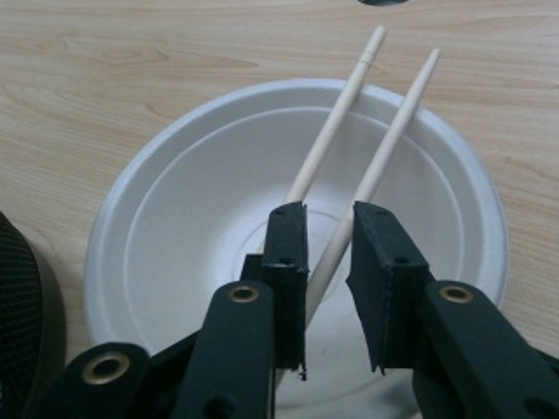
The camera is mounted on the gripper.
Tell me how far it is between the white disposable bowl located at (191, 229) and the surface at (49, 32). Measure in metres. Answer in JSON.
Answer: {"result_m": 0.296}
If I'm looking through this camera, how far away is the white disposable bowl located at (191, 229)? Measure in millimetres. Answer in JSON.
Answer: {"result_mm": 170}
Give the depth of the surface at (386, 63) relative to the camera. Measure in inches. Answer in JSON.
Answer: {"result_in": 9.2}
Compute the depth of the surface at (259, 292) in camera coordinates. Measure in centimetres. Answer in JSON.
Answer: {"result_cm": 7.0}
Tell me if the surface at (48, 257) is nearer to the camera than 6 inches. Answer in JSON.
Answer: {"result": false}
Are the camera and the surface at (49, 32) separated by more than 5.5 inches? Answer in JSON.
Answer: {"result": true}
